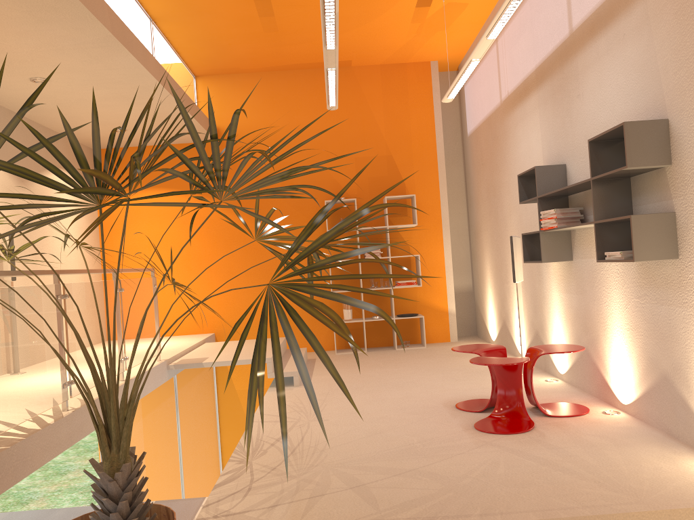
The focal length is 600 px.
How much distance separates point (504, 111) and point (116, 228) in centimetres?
522

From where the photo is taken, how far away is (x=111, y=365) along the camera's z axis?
108 inches

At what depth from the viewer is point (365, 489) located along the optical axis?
307 centimetres

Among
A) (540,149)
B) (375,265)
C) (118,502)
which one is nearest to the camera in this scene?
(118,502)

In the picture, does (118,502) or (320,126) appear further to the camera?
(320,126)

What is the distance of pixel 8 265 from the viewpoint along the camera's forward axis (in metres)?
5.59

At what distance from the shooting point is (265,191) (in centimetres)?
261

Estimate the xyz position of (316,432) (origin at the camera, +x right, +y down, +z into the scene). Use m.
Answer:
(-0.22, 1.20, 4.20)

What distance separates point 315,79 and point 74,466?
233 inches

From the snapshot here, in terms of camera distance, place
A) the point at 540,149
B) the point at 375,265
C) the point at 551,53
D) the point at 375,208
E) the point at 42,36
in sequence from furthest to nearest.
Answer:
the point at 375,265 → the point at 540,149 → the point at 551,53 → the point at 42,36 → the point at 375,208

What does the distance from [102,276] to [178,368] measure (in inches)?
116

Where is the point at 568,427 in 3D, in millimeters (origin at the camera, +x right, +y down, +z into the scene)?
(1432, 1086, 3890)

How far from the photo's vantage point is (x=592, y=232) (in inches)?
176

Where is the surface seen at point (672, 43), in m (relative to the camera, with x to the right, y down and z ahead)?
(1.78, -1.18, 3.28)

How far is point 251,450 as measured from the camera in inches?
153

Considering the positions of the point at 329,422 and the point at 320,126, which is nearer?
the point at 329,422

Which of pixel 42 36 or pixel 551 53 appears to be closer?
pixel 42 36

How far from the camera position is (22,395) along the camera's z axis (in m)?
3.26

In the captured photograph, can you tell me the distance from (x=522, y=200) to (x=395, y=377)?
210 cm

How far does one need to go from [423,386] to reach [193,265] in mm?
4008

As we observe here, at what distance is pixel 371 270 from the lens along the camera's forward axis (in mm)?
8180

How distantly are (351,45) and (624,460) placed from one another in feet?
19.0

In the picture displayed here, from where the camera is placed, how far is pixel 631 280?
3.92 metres
